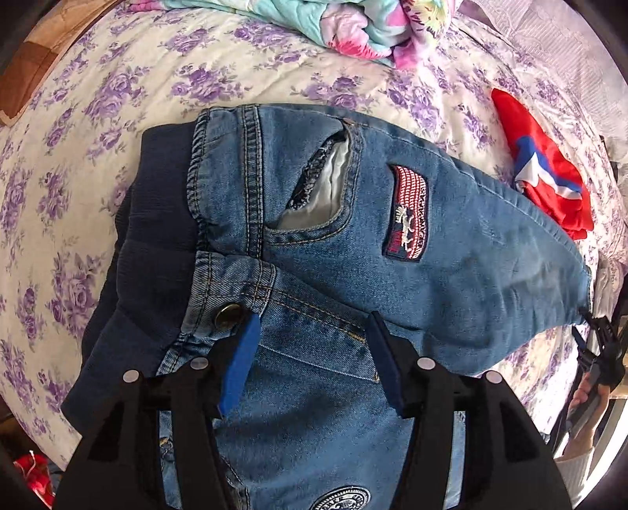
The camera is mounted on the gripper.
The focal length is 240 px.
1. how far the pants at pixel (322, 251) from pixel (481, 354)
I get 139 mm.
2. Pixel (276, 459) closer than 200 mm to the lens? Reply YES or NO.
YES
3. What's the range from the camera to the pants at pixel (322, 251)?
Roughly 119 mm from the viewpoint.
